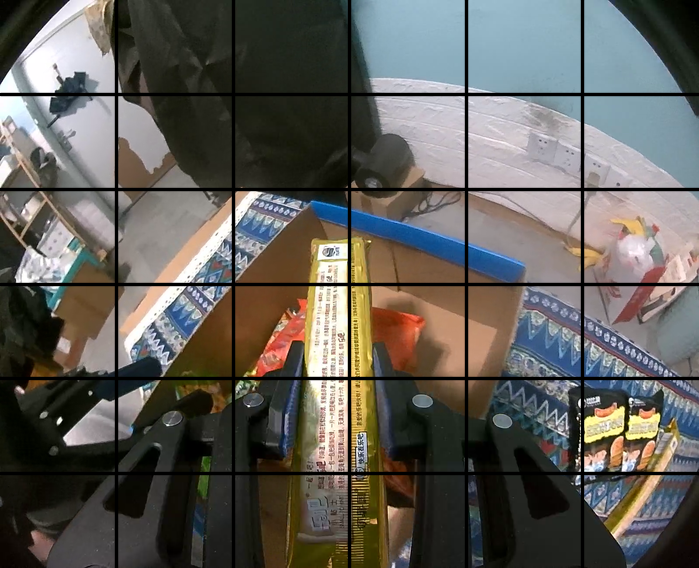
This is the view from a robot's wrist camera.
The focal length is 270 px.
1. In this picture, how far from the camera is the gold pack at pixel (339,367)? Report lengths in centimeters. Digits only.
10.3
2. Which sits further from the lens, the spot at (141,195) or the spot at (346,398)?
spot at (141,195)
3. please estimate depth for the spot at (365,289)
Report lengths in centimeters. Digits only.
12.9
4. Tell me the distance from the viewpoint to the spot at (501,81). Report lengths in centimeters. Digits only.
44.3
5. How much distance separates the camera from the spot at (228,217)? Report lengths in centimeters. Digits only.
48.4
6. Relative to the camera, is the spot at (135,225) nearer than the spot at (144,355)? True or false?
False.
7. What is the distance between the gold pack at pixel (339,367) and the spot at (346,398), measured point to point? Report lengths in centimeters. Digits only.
1.3
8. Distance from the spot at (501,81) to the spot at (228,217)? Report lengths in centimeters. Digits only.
73.9
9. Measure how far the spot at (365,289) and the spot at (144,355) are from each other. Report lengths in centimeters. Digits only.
41.1
